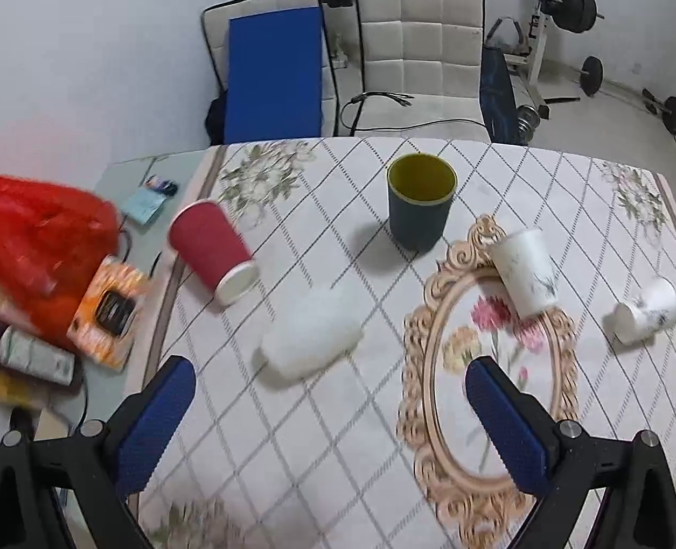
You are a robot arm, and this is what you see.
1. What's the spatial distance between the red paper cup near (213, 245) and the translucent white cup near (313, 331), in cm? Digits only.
15.8
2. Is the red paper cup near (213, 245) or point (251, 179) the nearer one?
red paper cup near (213, 245)
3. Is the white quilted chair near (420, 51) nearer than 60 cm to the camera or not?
No.
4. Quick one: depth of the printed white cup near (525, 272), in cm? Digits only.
31.6
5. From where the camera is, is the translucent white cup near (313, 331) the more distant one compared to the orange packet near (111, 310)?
No.
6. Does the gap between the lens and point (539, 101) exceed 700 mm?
Yes.
